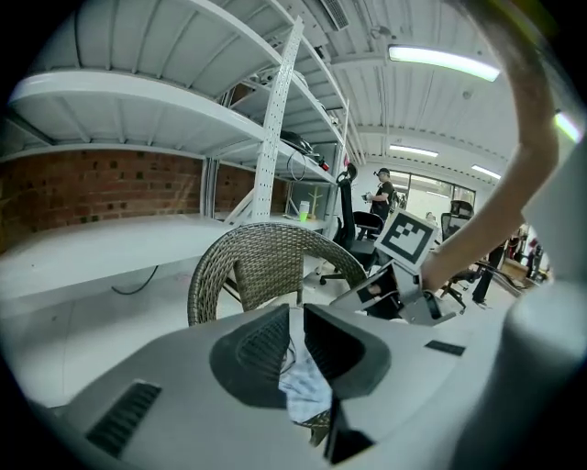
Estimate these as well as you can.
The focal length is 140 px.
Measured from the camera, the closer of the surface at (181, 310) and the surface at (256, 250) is the surface at (256, 250).
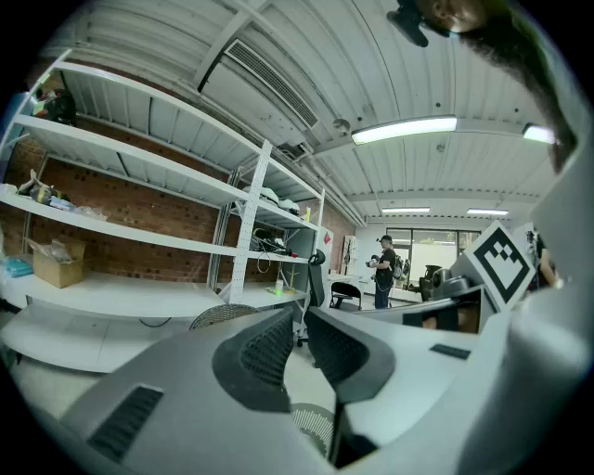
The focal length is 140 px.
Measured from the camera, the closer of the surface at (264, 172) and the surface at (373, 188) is the surface at (264, 172).
